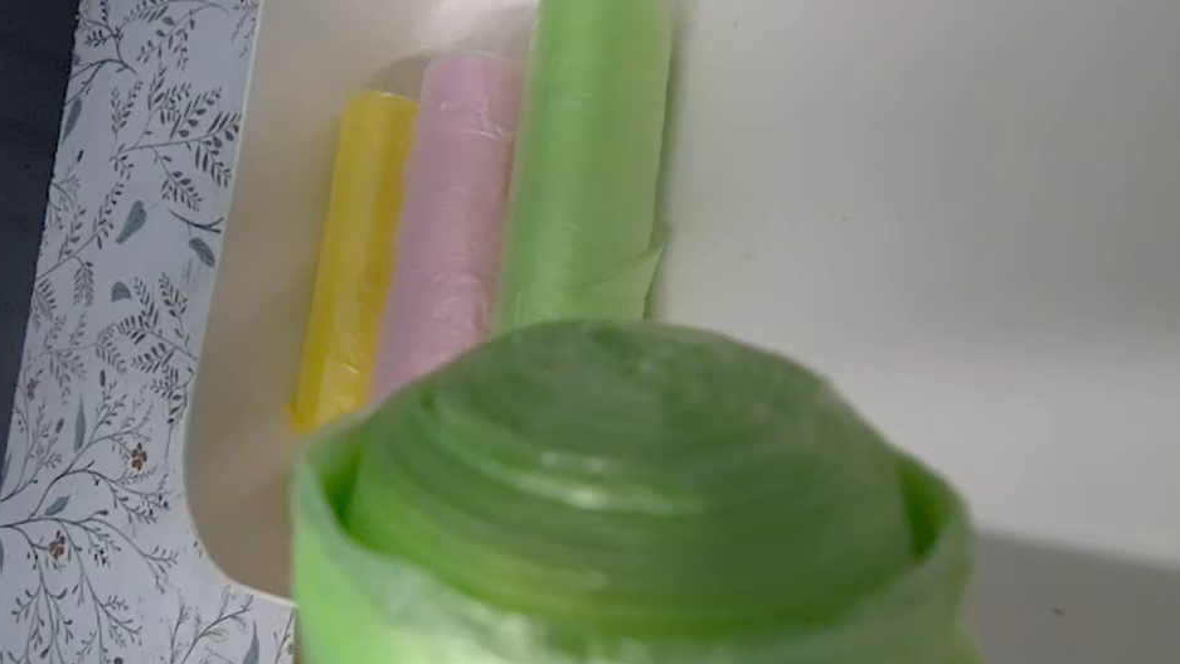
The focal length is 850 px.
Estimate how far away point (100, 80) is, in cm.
53.7
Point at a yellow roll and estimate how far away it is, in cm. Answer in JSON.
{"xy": [370, 153], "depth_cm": 32.4}
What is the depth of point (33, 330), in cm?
54.5
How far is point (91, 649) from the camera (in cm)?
46.8
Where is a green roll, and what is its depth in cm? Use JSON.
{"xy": [581, 257], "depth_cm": 26.2}
